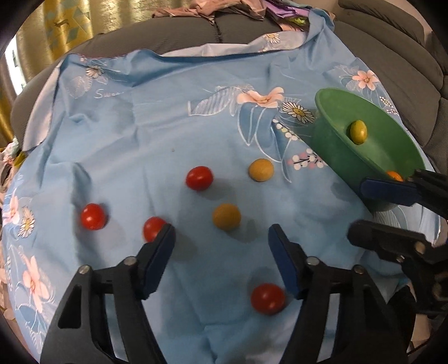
### Pick the nearer of the red cherry tomato at column 268, row 298 and the small orange ball-shaped fruit at column 226, row 216.
red cherry tomato

### In three-dimensional space, how far apart are the red cherry tomato at column 268, row 298 and the small orange ball-shaped fruit at column 226, row 216, in centimeters? Round it. Leave out the unit.
8

### Can you tell me whether the blue floral cloth at column 120, row 135 or the green bowl at column 339, row 152 is closer to the camera?
green bowl

